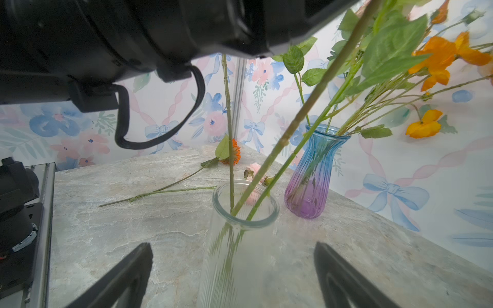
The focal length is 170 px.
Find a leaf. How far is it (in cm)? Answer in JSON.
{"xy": [293, 57], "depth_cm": 36.8}
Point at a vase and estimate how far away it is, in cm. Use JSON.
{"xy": [307, 190], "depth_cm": 44.6}
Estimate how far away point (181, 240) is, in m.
0.356
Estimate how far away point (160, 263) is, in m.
0.309
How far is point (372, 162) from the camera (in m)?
0.538
